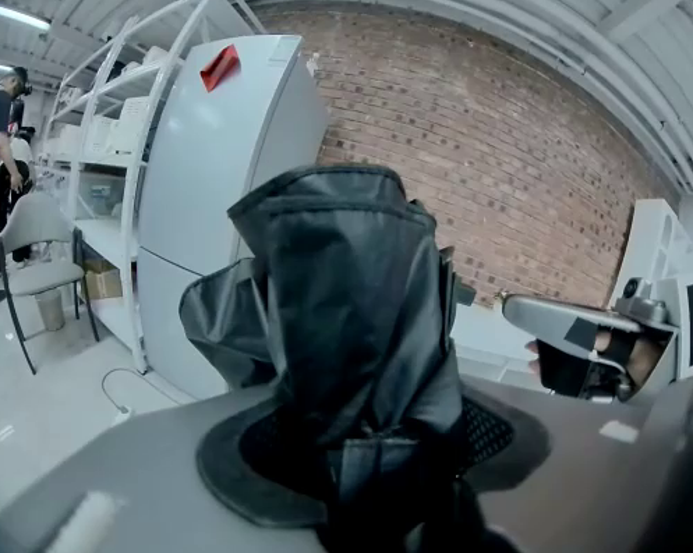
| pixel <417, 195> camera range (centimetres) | 105.8 |
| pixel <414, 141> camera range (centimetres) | 99.7 |
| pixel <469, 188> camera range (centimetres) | 99.4 |
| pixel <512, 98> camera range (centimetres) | 80.9 |
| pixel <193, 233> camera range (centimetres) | 64.6 |
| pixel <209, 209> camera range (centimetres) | 61.8 |
